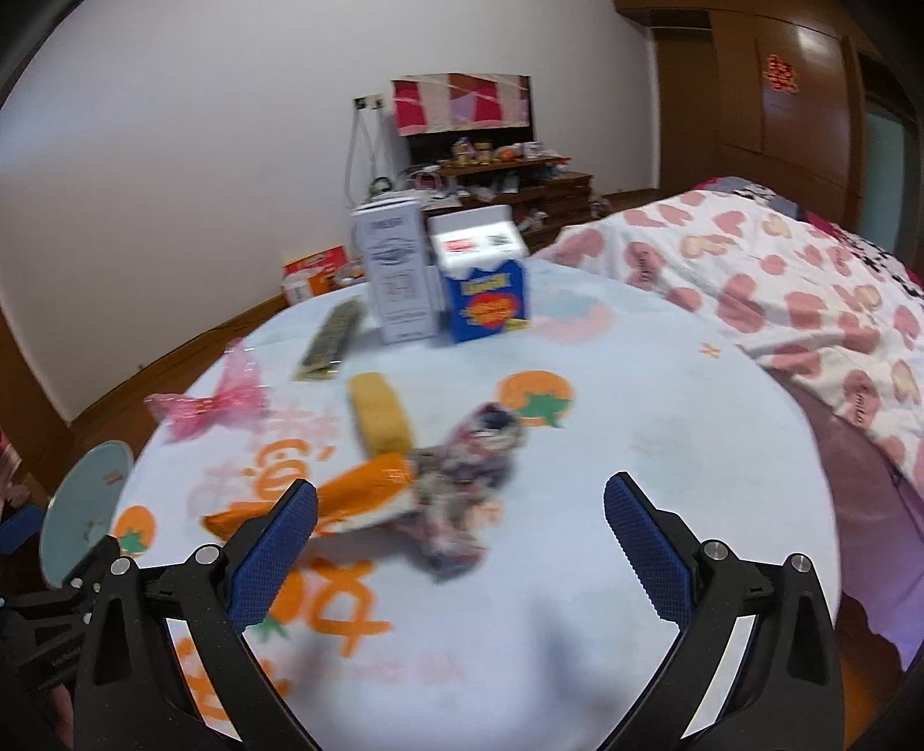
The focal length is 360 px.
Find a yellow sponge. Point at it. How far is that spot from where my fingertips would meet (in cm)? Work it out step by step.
Where the fingertips would meet: pixel (459, 477), depth: about 12.9 cm
Yellow sponge: pixel (383, 423), depth: about 22.3 cm
Forward = object depth - fingertip depth = 22.3 - 12.9 = 9.4 cm
Right of the fingertips: about -4.8 cm
Down from the fingertips: about -0.8 cm
Total distance = sqrt(forward^2 + right^2 + down^2) = sqrt(9.4^2 + (-4.8)^2 + (-0.8)^2) = 10.6 cm
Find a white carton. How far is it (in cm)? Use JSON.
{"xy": [390, 238], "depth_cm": 27.6}
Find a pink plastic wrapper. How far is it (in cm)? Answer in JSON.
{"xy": [238, 402], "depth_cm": 26.7}
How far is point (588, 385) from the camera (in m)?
0.256
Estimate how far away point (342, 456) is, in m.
0.238
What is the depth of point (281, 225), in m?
1.637
